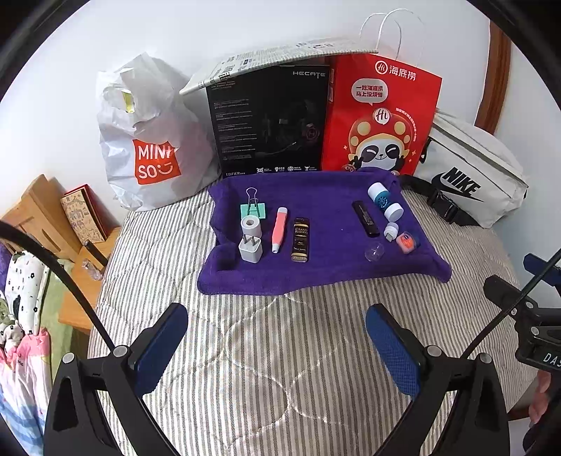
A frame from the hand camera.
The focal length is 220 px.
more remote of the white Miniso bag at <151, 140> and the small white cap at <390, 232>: the small white cap
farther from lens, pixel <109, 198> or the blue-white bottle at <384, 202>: pixel <109, 198>
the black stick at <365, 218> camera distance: 14 inches
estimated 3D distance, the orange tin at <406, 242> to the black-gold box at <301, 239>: 7 inches
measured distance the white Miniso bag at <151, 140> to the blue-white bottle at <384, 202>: 16 inches
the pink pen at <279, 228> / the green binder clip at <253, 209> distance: 2 inches
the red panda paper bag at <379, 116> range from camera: 12 inches
